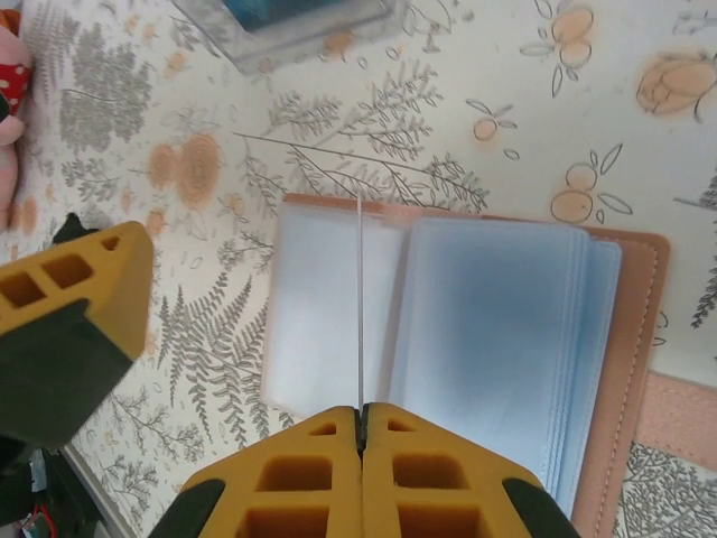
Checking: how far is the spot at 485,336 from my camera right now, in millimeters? 151
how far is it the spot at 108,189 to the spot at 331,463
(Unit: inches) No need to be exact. 13
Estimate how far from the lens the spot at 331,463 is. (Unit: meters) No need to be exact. 0.07
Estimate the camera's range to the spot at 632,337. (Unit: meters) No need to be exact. 0.13
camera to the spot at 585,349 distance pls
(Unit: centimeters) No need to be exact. 13
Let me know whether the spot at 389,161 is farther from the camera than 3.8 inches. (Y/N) Y
